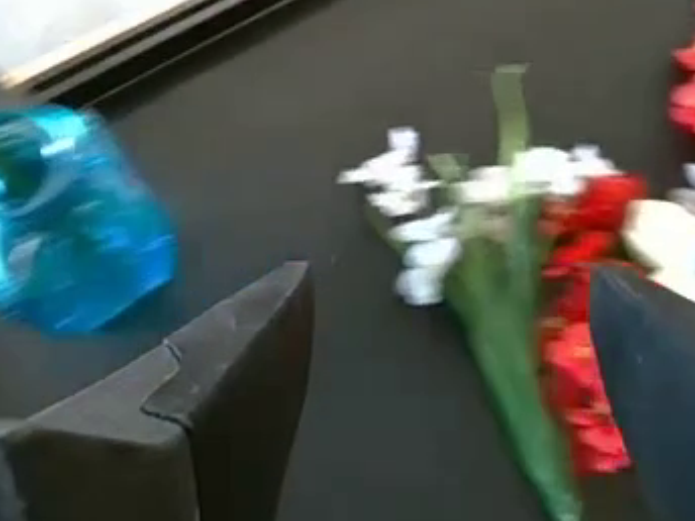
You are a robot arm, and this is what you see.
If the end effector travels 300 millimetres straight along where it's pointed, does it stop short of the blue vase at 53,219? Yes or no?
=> no
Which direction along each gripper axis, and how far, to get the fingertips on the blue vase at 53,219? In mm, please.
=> left by 147 millimetres, down by 45 millimetres and forward by 140 millimetres
